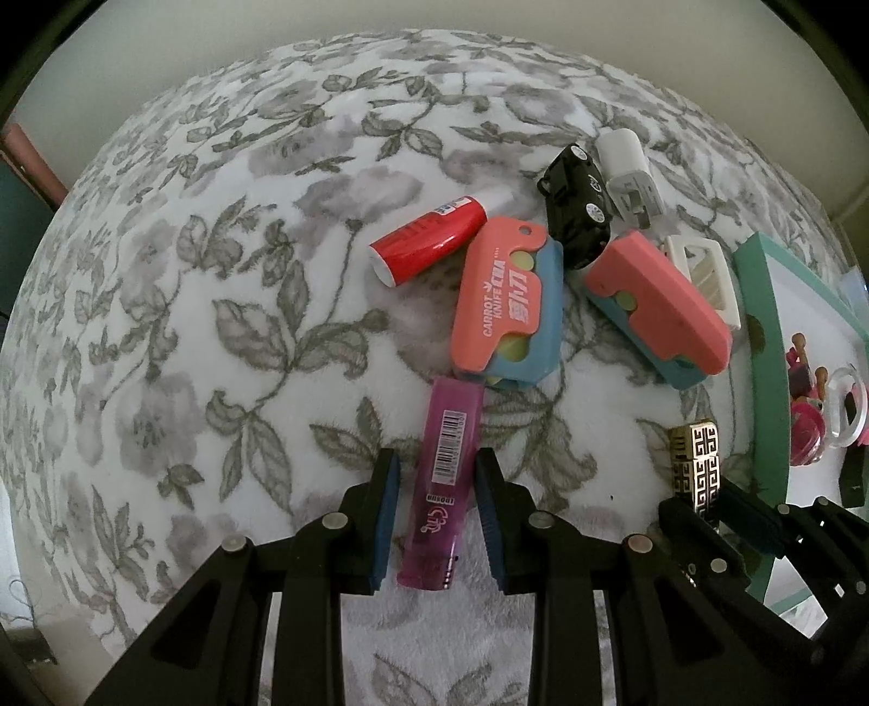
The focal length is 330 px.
**Looking at the purple lighter, how wide is it? A rough figure will do.**
2 centimeters

**Camera distance of the floral cloth? A rough figure will do.**
14 centimeters

**Estimate the distance from the camera to the purple lighter. A rough figure will do.**
11 centimeters

